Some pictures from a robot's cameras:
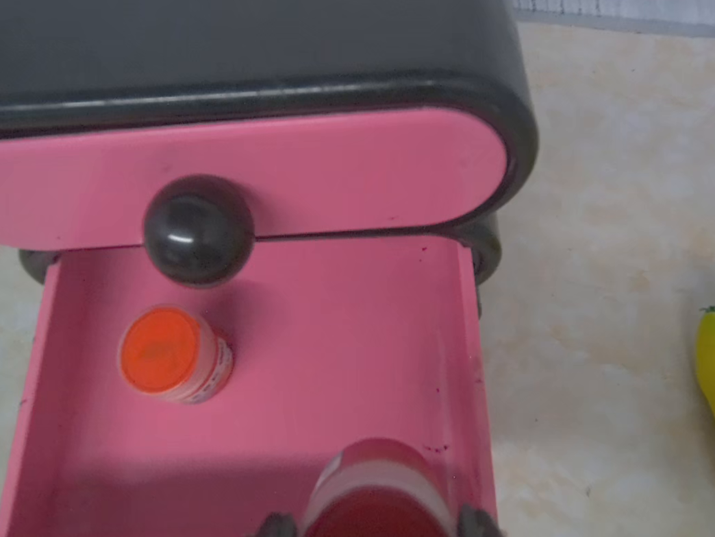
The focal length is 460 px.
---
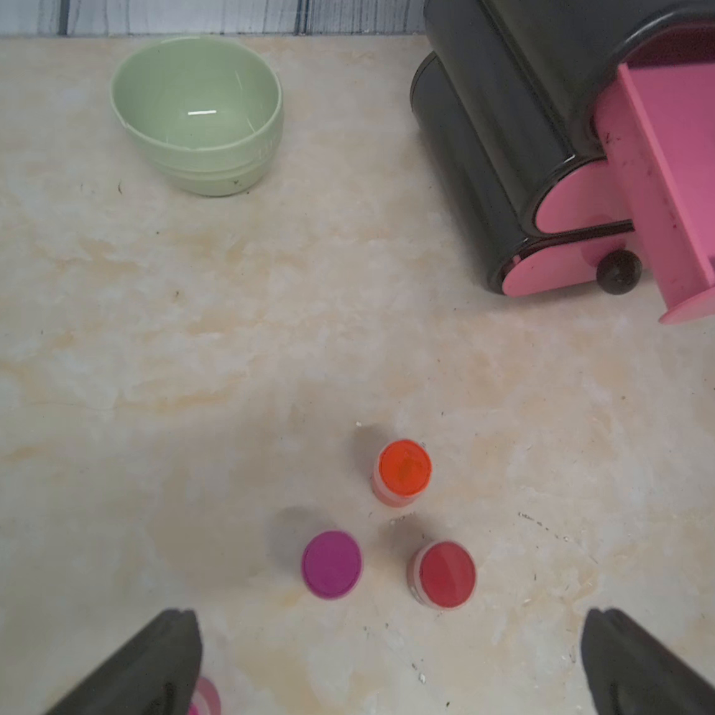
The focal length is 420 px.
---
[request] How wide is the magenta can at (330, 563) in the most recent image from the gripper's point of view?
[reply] around 3.1 centimetres
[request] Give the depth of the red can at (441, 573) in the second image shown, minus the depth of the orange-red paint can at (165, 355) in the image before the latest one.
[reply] 4.5 centimetres
